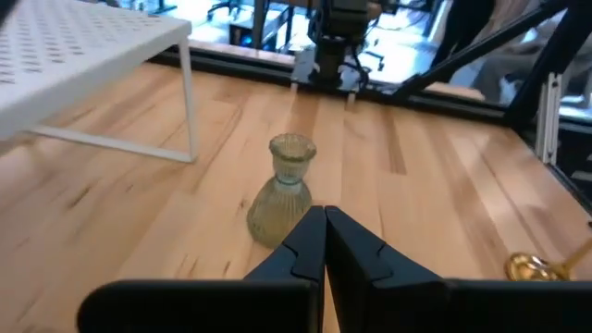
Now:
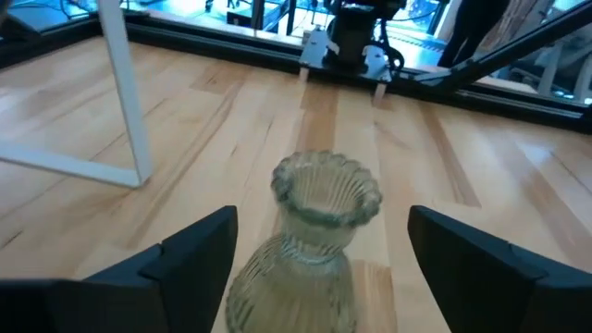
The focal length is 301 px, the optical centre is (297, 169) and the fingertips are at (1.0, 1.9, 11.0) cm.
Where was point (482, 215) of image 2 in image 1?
[406, 180]
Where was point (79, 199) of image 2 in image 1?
[157, 169]
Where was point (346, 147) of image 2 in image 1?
[320, 138]
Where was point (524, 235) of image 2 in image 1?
[431, 194]
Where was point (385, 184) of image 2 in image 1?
[343, 162]
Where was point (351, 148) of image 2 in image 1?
[323, 139]
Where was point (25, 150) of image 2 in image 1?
[118, 141]
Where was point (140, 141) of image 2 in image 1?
[194, 135]
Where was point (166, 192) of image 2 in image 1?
[207, 166]
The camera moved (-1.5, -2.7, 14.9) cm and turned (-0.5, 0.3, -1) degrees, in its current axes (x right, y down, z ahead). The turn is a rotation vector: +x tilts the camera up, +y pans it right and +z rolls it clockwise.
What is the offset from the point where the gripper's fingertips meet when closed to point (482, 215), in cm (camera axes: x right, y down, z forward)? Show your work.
In image 1: (406, 180)
Lens distortion: small
Corrected for the turn = (406, 180) rotated by (0.5, -0.3, 1) degrees = (404, 179)
Shift in x = 404 - 482 = -78 px
Pixels from centre = 404 - 297 = 107 px
Depth = (focal length * move right - pixels from centre * move ahead) / shift = (301 * (-1.5) - 107 * 14.9) / (-78) = (-451.5 - 1594.3) / (-78) = -2045.8 / (-78) = 26.2 cm
Right of the camera: about 16.3 cm
Down from the camera: about 4.1 cm
Offset = (right, down, depth) - fingertips = (16.3, 4.1, 26.2) - (1.0, 1.9, 11.0) = (15.3, 2.2, 15.2) cm
Between the fingers? no
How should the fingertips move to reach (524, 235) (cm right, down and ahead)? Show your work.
In image 1: (431, 194)
Lens distortion: small
Corrected for the turn = (431, 194) rotated by (0.5, -0.3, 1) degrees = (429, 194)
Shift in x = 429 - 524 = -95 px
Pixels from centre = 429 - 297 = 132 px
Depth = (focal length * move right - pixels from centre * move ahead) / shift = (301 * (-1.5) - 132 * 14.9) / (-95) = (-451.5 - 1966.8) / (-95) = -2418.3 / (-95) = 25.5 cm
Right of the camera: about 19.5 cm
Down from the camera: about 5.7 cm
Offset = (right, down, depth) - fingertips = (19.5, 5.7, 25.5) - (1.0, 1.9, 11.0) = (18.5, 3.8, 14.5) cm
Between the fingers? no
